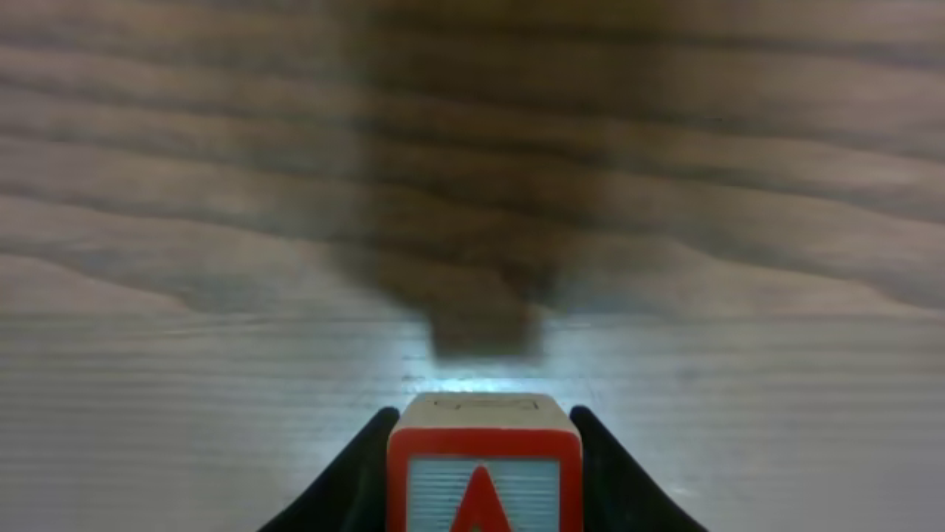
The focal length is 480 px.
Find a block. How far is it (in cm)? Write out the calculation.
Position in the image: (483, 448)
Edge pixels: (387, 462), (581, 462)
Apparent size = 581 − 387 = 194 px
True size ≈ 2.9 cm
Depth = focal length × true size / apparent size = 480 × 2.9 / 194 = 7.2 cm
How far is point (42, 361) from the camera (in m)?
0.123
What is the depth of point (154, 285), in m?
0.117
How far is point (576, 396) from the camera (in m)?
0.126
